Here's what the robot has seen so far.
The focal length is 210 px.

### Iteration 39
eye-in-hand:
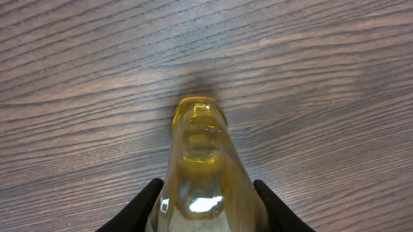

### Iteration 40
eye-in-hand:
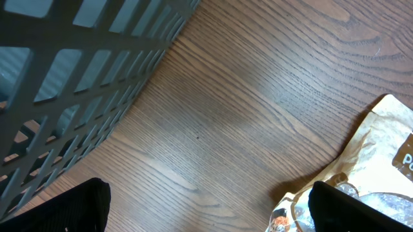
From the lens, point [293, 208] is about twenty-seven centimetres away.
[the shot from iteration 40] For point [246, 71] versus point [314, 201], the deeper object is point [246, 71].
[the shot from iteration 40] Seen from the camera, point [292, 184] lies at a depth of twenty-eight centimetres.
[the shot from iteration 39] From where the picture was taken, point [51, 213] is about twenty centimetres away.
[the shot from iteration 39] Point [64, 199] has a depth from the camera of twenty centimetres.
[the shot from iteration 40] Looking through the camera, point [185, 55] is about twenty-six centimetres away.
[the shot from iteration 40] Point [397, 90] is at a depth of twenty-four centimetres.
